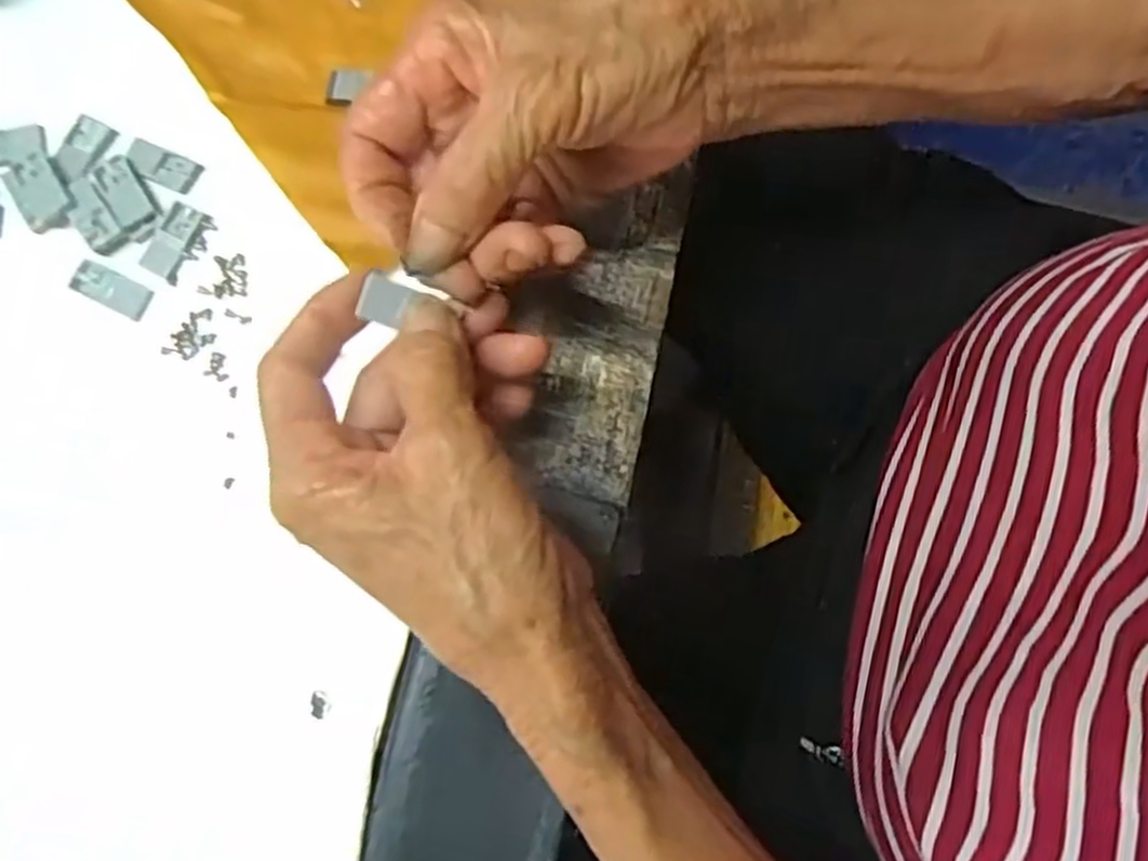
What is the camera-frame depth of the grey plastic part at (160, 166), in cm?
31.7
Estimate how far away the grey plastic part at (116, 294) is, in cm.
30.2
